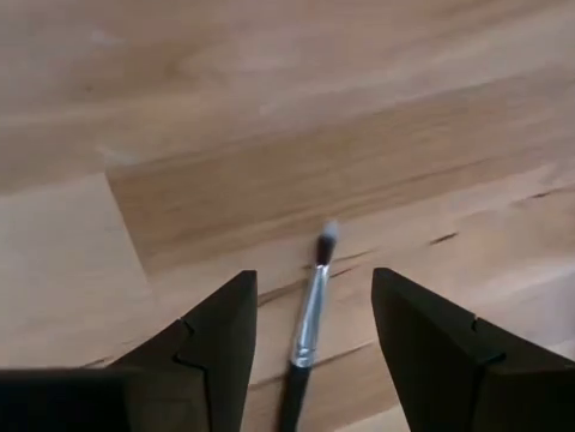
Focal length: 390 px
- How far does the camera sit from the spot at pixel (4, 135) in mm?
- 95 mm
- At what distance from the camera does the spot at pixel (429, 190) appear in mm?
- 141 mm
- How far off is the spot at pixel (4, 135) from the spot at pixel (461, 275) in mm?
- 165 mm
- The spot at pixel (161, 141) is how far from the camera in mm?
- 107 mm
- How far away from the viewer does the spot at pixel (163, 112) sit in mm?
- 104 mm
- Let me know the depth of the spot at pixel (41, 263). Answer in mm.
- 110 mm
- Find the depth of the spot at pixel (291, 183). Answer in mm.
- 124 mm
